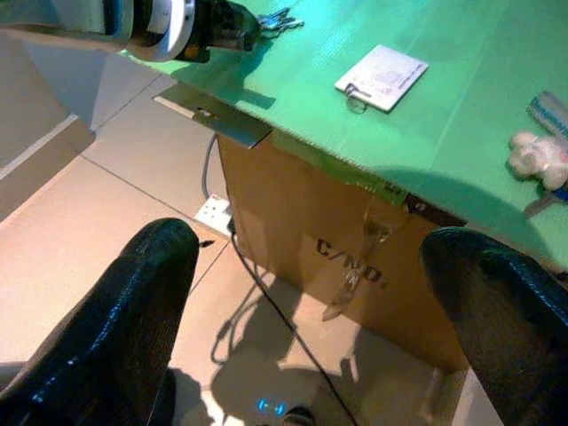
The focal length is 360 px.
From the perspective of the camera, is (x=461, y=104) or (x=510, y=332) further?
(x=461, y=104)

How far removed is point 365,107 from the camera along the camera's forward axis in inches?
10.93

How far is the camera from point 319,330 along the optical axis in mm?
742

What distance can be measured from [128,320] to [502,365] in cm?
7.3

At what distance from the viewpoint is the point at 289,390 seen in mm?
691

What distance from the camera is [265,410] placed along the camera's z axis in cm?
67.5

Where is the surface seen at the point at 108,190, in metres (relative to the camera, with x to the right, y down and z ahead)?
(-0.453, -0.047, 0.910)

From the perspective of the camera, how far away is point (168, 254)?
0.259ft

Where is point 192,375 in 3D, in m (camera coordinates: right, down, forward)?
(-0.185, 0.332, 0.704)

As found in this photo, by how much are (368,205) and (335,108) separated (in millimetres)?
156

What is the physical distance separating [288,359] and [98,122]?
0.831 m

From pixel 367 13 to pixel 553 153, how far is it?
22.1 cm

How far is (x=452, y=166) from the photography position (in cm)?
25.0

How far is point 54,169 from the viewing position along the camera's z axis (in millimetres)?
933

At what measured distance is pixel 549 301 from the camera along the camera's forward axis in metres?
0.062

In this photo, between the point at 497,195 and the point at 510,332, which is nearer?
the point at 510,332

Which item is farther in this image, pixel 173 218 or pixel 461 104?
pixel 461 104

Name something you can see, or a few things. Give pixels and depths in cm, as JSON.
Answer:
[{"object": "grey metal plate", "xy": [213, 114], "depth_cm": 33.7}, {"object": "cardboard box", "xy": [354, 258], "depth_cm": 52.4}]
